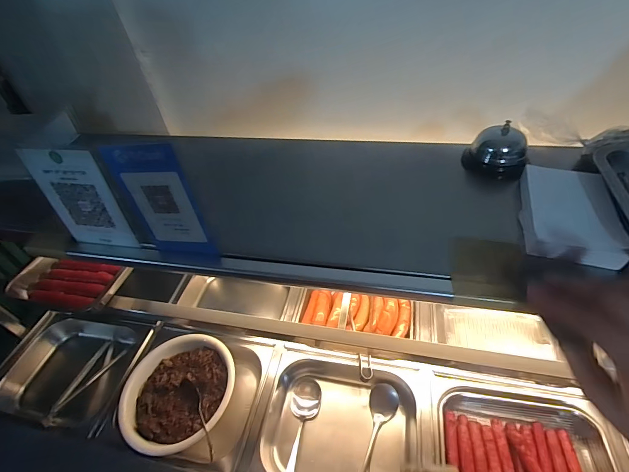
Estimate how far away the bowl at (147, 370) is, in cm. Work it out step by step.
Opposite edges: (177, 336), (177, 453)
Real span ≈ 27.6 cm
Apparent span = 453 − 336 = 117 px
Focal length ≈ 330 px
Distance from the camera = focal length × real span ÷ apparent span = 330 × 27.6 ÷ 117 = 77.8 cm
